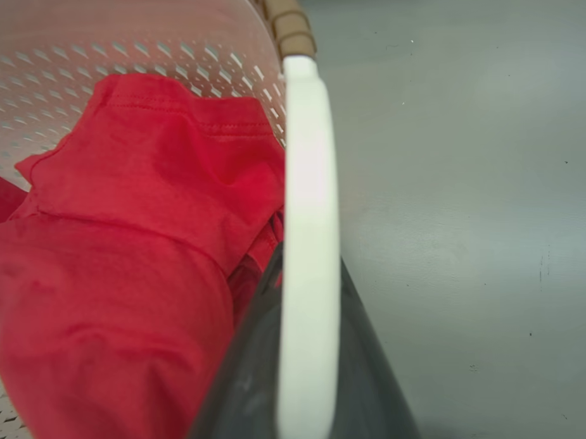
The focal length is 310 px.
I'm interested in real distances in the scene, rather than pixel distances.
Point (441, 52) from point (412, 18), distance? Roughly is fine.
Approximately 62 millimeters

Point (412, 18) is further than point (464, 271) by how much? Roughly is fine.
Approximately 83 millimeters

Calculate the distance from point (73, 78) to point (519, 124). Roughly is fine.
Approximately 420 millimeters

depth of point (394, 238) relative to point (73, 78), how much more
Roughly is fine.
Approximately 148 millimeters

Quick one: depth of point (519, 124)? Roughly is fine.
Approximately 346 millimeters

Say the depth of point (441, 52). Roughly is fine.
Approximately 385 millimeters

